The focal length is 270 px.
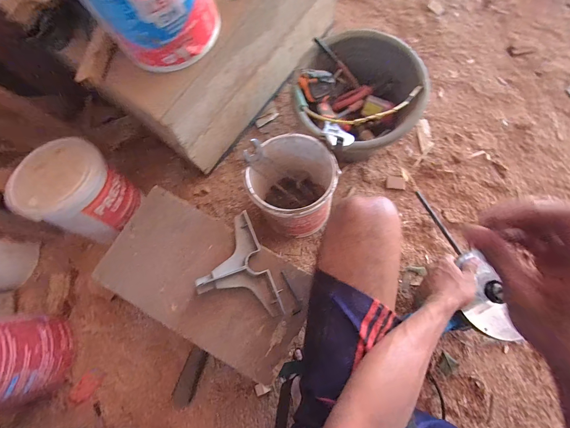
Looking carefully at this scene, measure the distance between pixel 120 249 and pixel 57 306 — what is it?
25.1cm

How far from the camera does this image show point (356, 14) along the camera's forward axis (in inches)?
33.85

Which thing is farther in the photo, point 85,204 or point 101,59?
point 85,204

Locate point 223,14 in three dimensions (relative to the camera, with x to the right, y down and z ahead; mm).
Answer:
(-106, -343, 460)

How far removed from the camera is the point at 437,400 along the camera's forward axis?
0.59 meters

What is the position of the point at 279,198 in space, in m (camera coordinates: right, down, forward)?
(-0.013, -0.040, 0.704)

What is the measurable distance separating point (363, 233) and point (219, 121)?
43.0 cm

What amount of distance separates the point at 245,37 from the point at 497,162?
2.296 feet

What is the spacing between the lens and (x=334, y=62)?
24.53 inches

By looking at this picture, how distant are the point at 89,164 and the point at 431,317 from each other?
26.52 inches

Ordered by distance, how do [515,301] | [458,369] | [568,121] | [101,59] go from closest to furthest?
[515,301]
[101,59]
[458,369]
[568,121]

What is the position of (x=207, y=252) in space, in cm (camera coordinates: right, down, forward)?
(-16.3, 8.1, 56.3)

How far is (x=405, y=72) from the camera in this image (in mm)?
601

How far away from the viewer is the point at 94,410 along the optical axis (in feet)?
1.96

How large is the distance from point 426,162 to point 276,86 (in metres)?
0.45

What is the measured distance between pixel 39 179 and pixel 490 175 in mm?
1041

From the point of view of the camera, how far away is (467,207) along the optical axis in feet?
2.24

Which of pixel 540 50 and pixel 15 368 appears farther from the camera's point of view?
pixel 540 50

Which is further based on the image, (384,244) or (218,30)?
(218,30)

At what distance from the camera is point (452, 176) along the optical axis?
697 millimetres

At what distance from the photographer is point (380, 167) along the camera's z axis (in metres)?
0.72

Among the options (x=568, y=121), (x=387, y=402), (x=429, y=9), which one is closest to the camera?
(x=387, y=402)

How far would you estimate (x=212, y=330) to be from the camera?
20.19 inches
